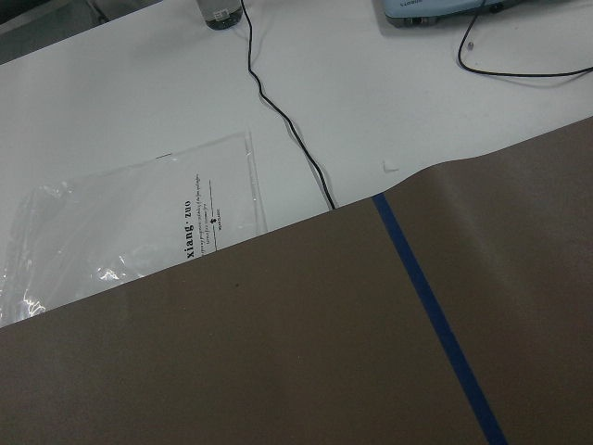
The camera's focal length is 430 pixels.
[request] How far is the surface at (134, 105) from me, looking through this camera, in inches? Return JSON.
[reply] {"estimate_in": 27.0}
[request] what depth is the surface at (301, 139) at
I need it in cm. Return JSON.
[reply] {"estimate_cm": 56.5}
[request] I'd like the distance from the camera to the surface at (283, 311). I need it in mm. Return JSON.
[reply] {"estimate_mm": 329}
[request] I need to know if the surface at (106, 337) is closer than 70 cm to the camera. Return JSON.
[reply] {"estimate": true}
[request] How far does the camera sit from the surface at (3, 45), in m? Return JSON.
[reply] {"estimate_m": 1.587}
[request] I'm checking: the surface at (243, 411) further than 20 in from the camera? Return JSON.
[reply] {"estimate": false}
